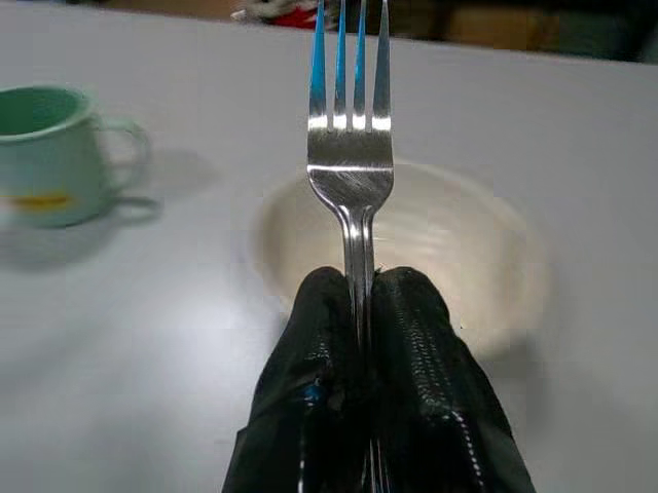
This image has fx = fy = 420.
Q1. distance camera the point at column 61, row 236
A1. 310mm

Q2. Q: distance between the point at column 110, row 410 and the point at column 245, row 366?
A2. 74mm

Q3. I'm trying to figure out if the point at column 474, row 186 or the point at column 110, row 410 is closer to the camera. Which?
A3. the point at column 110, row 410

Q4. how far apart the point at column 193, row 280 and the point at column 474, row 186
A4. 202mm

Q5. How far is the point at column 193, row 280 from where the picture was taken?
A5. 286mm

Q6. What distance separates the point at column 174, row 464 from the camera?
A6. 205mm

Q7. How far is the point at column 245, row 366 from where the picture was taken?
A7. 243mm

